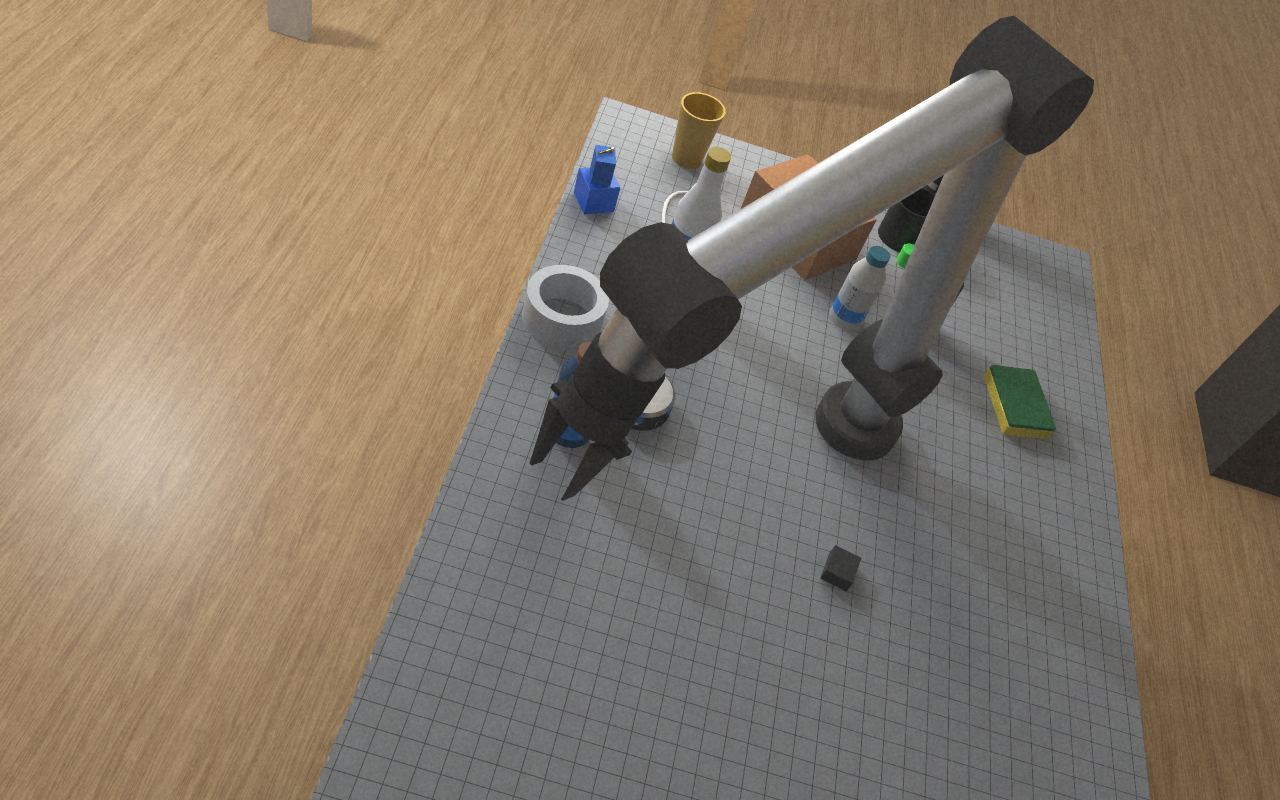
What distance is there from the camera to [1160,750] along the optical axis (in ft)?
6.509

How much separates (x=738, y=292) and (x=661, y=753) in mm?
486

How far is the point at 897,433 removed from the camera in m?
1.390

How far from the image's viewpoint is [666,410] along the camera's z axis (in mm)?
1330

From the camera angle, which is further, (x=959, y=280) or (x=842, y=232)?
(x=959, y=280)

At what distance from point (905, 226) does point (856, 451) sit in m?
0.446

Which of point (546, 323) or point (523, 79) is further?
point (523, 79)

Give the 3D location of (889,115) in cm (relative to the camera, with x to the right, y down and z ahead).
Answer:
(72.2, -82.4, 312.7)

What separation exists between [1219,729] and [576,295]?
152.7 cm

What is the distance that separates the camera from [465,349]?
7.265ft

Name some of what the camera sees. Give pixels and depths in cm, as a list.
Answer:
- sponge (1019, 402): 149.2 cm
- cup (696, 128): 162.9 cm

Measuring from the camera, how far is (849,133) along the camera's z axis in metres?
3.023

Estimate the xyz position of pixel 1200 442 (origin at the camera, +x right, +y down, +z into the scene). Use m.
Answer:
(1.318, 0.100, 2.540)

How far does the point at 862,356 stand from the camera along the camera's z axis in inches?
51.69

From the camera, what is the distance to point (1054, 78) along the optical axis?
92.0cm

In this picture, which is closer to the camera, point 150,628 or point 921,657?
point 921,657

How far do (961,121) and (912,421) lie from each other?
0.603 m

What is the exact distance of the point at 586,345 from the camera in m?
1.216
